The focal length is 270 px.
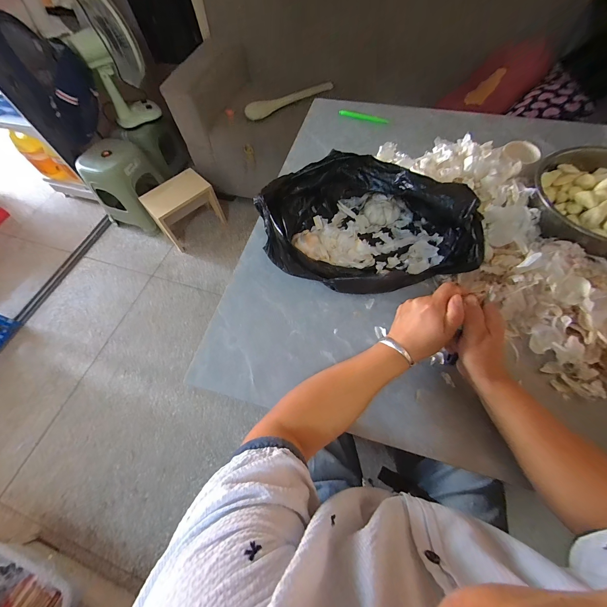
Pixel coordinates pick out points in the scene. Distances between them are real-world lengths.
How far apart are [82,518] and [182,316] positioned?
796 mm

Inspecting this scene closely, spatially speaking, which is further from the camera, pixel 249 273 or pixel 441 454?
pixel 249 273

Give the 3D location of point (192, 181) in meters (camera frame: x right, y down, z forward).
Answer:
(-0.567, -0.626, 1.393)

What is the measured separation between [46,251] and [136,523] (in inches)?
57.91

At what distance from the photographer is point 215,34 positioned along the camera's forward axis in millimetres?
1404

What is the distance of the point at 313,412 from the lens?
1.062 feet

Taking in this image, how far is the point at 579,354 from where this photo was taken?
15.48 inches

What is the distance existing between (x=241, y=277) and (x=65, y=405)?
115.0 centimetres

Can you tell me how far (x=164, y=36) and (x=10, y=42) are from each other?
651 mm

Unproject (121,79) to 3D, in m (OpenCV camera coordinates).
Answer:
(-0.908, -1.118, 1.359)

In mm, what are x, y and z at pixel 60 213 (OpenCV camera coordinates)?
(-1513, -560, 1695)

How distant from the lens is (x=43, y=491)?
38.80 inches

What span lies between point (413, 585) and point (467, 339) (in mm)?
254

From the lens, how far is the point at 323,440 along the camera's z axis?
32.2 cm

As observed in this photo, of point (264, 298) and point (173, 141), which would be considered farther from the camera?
point (173, 141)

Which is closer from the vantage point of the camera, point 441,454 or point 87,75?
point 441,454

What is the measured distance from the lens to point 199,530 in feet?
0.61

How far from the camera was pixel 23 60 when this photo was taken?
44.91 inches

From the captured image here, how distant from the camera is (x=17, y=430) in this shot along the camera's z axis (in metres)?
1.08

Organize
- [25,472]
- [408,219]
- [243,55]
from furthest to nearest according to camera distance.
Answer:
[243,55] > [25,472] > [408,219]

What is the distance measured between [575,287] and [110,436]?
1.42m

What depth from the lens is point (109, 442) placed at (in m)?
1.04

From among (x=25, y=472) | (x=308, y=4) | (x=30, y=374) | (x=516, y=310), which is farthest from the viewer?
(x=308, y=4)
